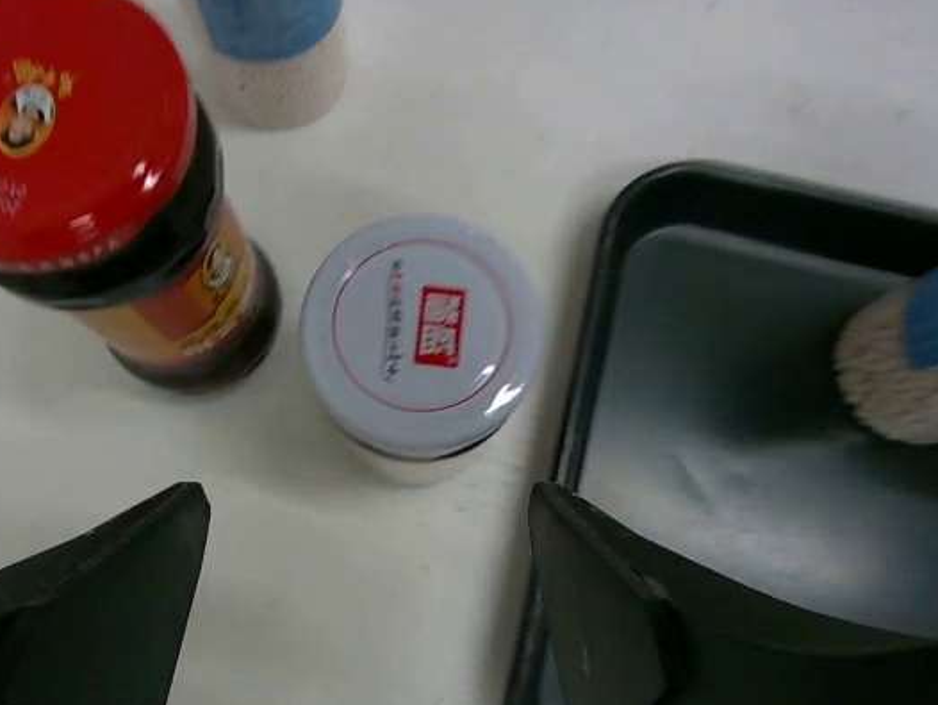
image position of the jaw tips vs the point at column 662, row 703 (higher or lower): Higher
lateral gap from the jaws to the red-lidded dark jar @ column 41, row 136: Left by 6.6 centimetres
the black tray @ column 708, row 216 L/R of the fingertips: Right
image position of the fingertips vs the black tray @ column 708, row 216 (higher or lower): Lower
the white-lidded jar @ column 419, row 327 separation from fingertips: 4.9 centimetres
